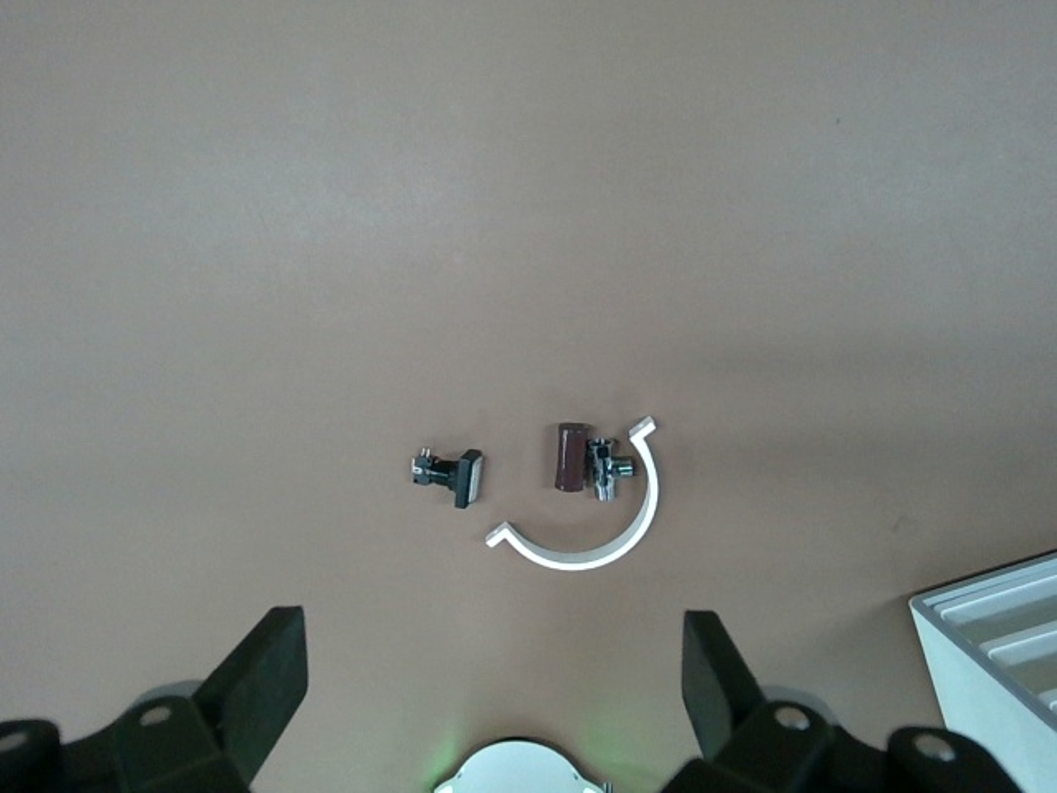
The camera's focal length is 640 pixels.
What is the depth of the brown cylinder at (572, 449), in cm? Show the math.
Physical span ~ 6.4 cm
Edges: (569, 491), (574, 424)
Apparent span = sqrt((574 - 569)**2 + (491 - 424)**2) = 67 px
Depth = focal length * physical span / apparent span = 640 * 6.4 / 67 = 61.1 cm
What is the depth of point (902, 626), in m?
0.652
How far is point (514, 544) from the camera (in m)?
0.623
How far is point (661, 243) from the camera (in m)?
0.575
